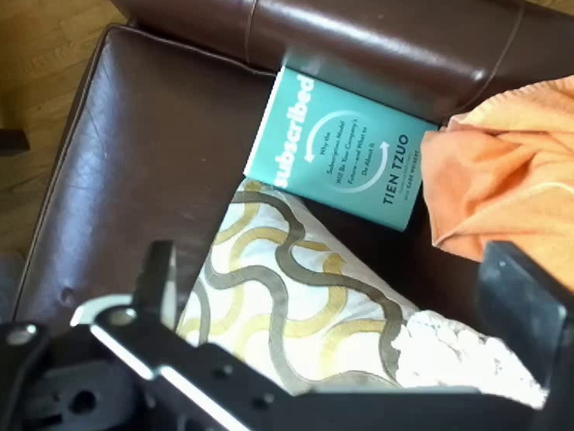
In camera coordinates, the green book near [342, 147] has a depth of 0.800m.
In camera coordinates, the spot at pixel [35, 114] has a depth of 1.269m.
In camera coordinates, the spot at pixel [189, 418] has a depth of 0.089m.
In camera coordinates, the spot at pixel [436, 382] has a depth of 0.483m.
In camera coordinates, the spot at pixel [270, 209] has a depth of 0.759m.
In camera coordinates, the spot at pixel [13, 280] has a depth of 1.200m.
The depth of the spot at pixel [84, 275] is 0.849m.
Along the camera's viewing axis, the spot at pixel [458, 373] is 0.475m out.
